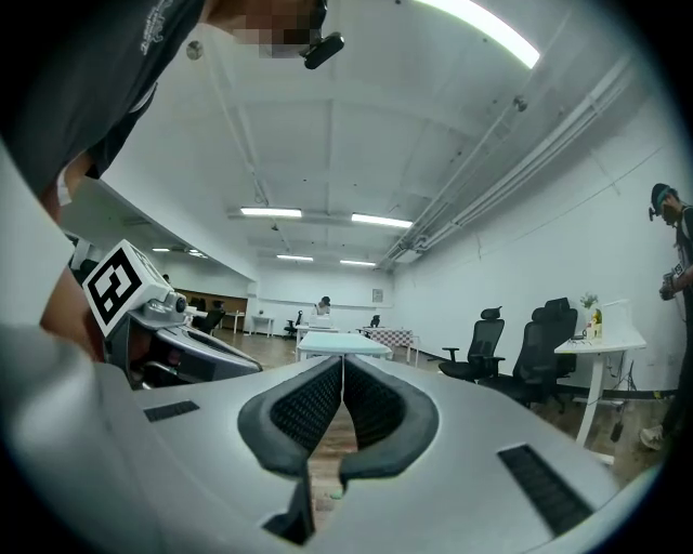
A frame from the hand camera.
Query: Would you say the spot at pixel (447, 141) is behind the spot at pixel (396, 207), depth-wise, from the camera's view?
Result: nope
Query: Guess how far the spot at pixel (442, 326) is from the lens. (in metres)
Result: 3.51
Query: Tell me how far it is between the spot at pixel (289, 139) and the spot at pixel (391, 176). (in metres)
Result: 2.04
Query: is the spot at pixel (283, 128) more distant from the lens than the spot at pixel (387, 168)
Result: nope
